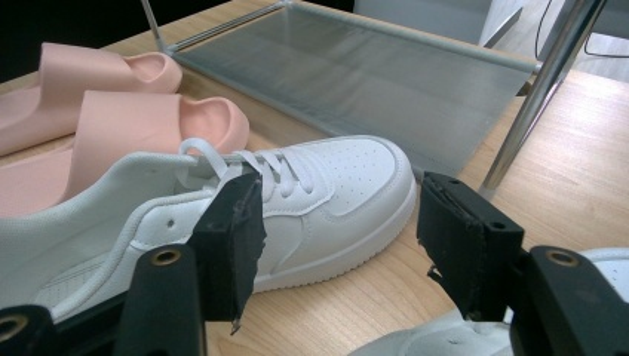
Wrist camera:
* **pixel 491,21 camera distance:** 159.8 centimetres
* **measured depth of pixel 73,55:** 33.6 centimetres
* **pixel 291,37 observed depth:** 50.6 centimetres
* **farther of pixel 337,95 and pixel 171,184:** Pixel 337,95
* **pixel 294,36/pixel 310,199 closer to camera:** Pixel 310,199
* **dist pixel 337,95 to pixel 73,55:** 28.7 centimetres
